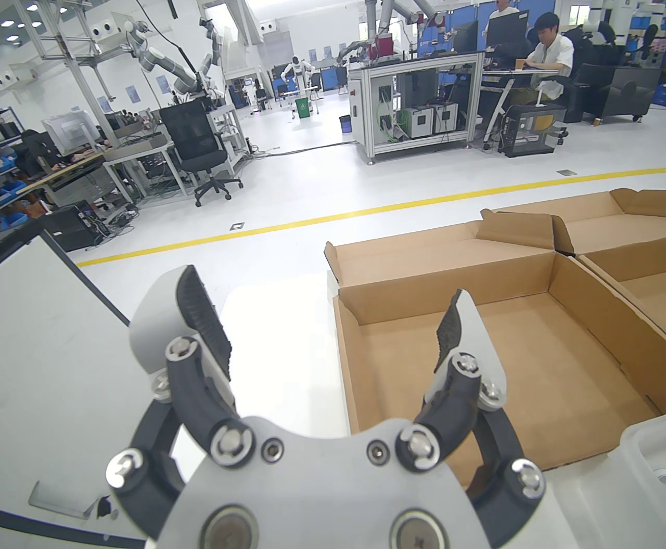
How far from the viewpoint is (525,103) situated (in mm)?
2433

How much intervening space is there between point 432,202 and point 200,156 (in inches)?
98.68

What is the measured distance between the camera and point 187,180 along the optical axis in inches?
132.47

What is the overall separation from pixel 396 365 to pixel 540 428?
154mm

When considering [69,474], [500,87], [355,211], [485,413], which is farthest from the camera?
[500,87]

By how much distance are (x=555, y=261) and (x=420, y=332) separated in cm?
21.4

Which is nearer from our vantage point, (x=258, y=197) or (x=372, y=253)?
(x=372, y=253)

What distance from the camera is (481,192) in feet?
6.66

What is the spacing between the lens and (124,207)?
309.4cm

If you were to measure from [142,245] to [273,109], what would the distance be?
5.18 m

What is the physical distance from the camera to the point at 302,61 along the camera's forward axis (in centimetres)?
516.9

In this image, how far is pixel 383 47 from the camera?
246.9 centimetres

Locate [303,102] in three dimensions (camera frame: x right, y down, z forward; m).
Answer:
(-0.427, -3.791, 5.265)

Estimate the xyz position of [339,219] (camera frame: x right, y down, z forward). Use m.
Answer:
(0.134, -0.481, 2.062)

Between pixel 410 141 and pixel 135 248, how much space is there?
10.191 feet

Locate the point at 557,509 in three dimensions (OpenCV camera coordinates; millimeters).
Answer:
(197, 195, 180)

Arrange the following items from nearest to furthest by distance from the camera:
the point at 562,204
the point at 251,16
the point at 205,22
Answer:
the point at 562,204
the point at 205,22
the point at 251,16

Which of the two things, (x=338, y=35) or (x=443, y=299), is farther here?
(x=338, y=35)

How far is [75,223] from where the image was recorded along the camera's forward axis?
2.41 meters

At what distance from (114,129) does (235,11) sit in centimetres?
358.0

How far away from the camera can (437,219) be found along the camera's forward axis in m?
1.83

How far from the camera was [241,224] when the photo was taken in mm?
2323

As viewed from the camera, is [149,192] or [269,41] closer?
[149,192]
